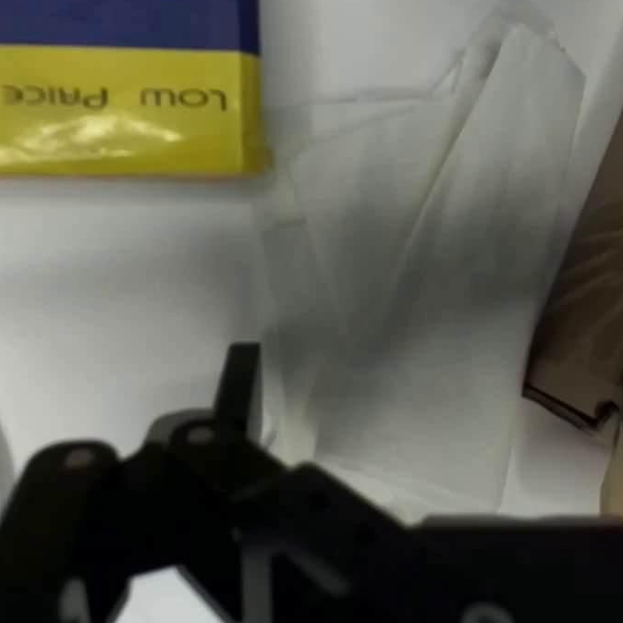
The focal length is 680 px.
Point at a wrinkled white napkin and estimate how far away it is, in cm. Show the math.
Position in the image: (409, 205)
Opposite edges: (257, 220), (545, 268)
Apparent size = sqrt((545 - 257)**2 + (268 - 220)**2) = 292 px
Real size ~ 8.0 cm
Depth = focal length * real size / apparent size = 680 * 8.0 / 292 = 18.6 cm
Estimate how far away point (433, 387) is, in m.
0.187
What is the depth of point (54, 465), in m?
0.105
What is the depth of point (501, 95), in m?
0.181
